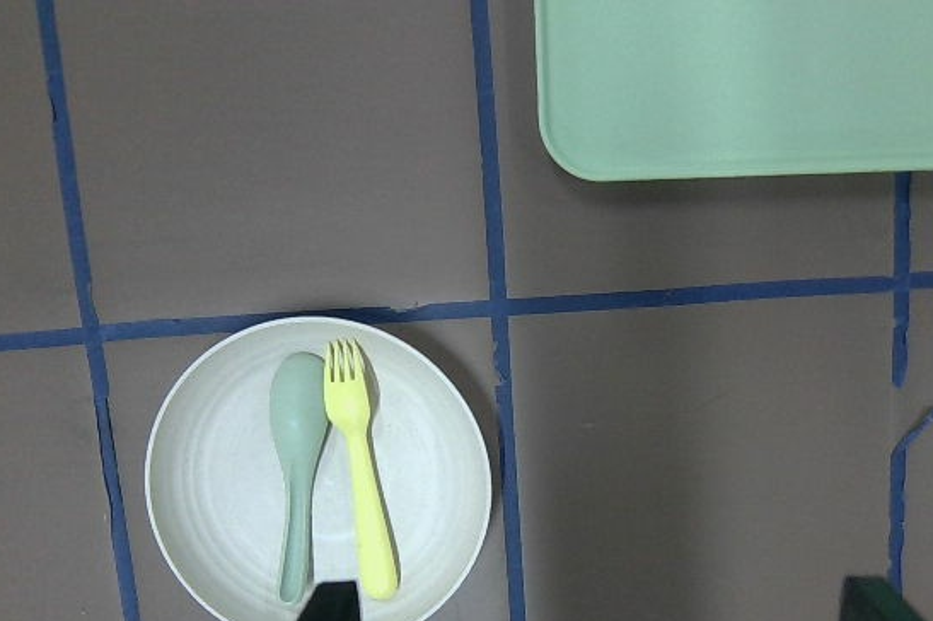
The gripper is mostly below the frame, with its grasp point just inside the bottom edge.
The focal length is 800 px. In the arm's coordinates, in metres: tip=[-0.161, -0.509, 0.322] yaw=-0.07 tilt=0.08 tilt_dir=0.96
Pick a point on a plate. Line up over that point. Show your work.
Plate: at (435, 481)
Where the gripper would land: (550, 400)
Gap right in the picture ≈ -0.069 m
Gap up in the picture ≈ -0.048 m
Picture right, in the arm's axes = (cos(yaw), sin(yaw)) = (cos(-0.07), sin(-0.07)) = (0.998, -0.070)
Picture up, in the arm's axes = (-sin(yaw), cos(yaw)) = (0.070, 0.998)
Move = gap right × picture right + gap up × picture up = -0.069 × (0.998, -0.070) + (-0.048) × (0.070, 0.998) = (-0.072, -0.043) m
New position = tip + move = (-0.161, -0.509) + (-0.072, -0.043) = (-0.233, -0.552) m
Length of the move = √((-0.072)² + (-0.043)²) = 0.084 m
Already lined up (within 0.02 m)? 0.084 ≥ 0.02, so no
